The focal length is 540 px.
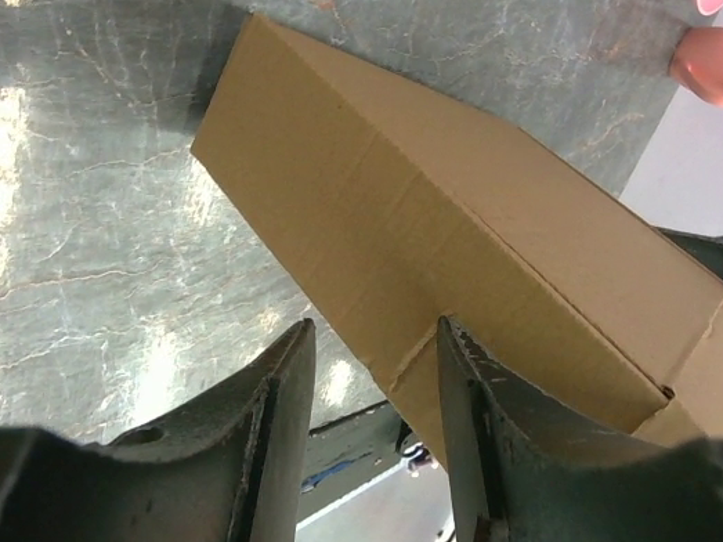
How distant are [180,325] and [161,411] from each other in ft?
0.187

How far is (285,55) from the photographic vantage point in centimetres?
19.6

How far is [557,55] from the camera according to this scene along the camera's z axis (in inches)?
16.27

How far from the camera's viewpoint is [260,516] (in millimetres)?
84

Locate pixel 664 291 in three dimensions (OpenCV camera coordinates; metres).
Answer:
(0.120, 0.008, 0.210)

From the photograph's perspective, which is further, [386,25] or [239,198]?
[386,25]

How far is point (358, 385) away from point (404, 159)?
1.059 ft

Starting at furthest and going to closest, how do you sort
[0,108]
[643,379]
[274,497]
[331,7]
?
[331,7] → [0,108] → [643,379] → [274,497]

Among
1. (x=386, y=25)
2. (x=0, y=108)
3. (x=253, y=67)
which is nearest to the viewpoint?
(x=0, y=108)

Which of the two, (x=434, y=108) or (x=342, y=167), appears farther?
(x=434, y=108)

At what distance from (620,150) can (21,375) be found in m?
0.638

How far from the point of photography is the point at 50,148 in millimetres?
192

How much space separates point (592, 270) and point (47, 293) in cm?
20.8

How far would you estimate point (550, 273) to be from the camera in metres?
0.153

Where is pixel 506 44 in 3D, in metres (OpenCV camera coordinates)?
(0.098, -0.153, 0.356)

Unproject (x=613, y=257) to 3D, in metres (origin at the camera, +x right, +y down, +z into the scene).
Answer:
(0.100, -0.005, 0.210)

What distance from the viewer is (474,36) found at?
12.86 inches

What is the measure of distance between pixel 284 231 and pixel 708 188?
707mm

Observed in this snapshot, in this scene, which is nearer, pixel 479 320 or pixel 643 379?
pixel 643 379

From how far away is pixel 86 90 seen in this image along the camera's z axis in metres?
0.190

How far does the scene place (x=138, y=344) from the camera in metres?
0.269

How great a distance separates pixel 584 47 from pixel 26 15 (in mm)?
410

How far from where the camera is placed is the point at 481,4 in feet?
1.037
